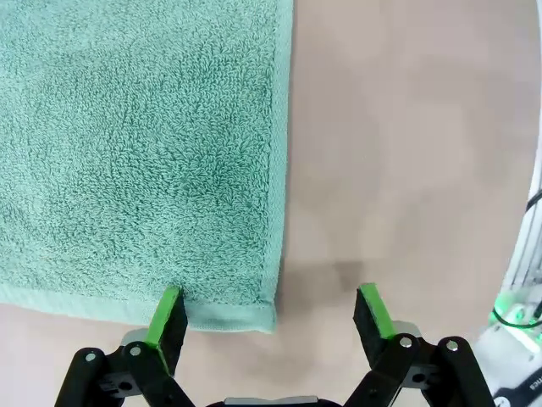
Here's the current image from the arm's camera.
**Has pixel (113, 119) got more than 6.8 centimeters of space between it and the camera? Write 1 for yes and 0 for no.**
1

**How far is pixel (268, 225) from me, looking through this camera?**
From where the picture was taken, pixel (268, 225) is about 13.7 centimeters away.

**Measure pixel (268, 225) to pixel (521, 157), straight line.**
The distance separating pixel (268, 225) and pixel (521, 157) is roughly 15.0 centimeters.

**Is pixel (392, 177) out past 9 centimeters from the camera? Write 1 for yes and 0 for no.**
1

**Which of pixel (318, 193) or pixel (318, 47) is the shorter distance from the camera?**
Of pixel (318, 193) and pixel (318, 47), the lower depth value goes to pixel (318, 47).

